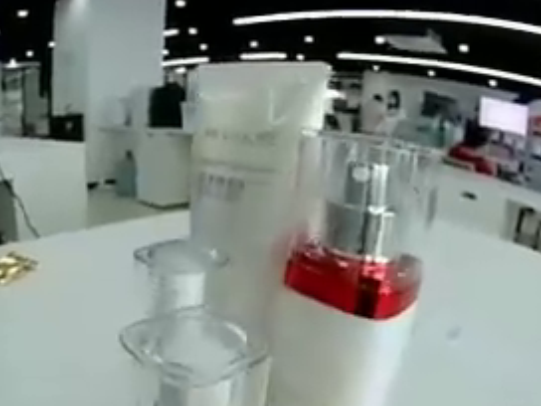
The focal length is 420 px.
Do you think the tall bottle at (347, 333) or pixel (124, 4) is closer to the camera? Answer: The tall bottle at (347, 333)
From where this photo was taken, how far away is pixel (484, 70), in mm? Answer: About 5424 mm
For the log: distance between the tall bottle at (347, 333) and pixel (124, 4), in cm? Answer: About 492.5 cm
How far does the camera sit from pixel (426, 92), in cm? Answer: About 541.6 cm
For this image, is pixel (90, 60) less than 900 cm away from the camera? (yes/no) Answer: Yes
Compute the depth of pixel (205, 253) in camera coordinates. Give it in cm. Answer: About 13.9 cm
